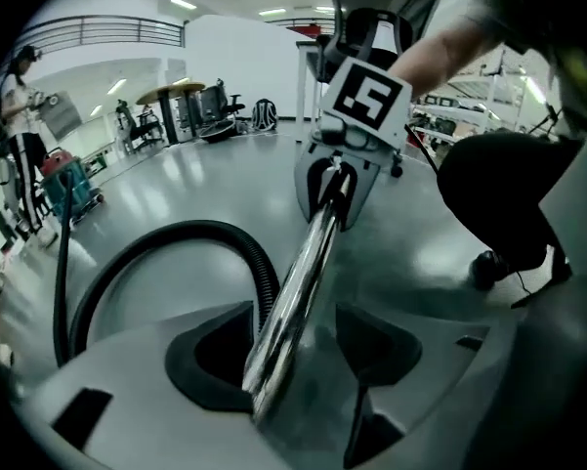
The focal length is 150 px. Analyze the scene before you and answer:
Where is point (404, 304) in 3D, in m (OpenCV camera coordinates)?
(0.198, 0.126, 0.213)

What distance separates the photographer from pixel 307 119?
3280 mm

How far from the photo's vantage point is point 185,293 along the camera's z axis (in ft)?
0.73

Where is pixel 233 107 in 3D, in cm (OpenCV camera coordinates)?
(-143.9, -301.6, 271.4)

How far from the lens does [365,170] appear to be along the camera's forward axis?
6.54 inches

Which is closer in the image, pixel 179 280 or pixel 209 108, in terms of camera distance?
pixel 179 280

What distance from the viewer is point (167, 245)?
0.30 meters

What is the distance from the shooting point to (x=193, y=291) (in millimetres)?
227

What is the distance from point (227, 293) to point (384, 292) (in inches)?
10.82

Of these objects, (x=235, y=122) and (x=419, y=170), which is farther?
(x=235, y=122)

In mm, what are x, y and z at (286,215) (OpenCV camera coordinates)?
(-18, -51, 383)

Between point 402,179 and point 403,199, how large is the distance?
26.5 centimetres

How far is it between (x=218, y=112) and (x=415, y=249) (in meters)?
4.57

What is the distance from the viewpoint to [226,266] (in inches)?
10.57

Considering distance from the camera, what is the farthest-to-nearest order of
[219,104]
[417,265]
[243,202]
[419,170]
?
[219,104], [419,170], [243,202], [417,265]

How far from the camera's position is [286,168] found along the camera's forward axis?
0.63 metres

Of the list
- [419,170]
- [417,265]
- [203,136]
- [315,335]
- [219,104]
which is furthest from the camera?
[219,104]

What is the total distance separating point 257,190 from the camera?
48.2 cm

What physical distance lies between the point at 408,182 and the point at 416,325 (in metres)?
0.71

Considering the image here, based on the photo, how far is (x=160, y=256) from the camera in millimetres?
277

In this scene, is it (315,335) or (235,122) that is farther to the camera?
(235,122)

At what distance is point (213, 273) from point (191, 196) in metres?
0.36

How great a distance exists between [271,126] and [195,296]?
2.15 metres
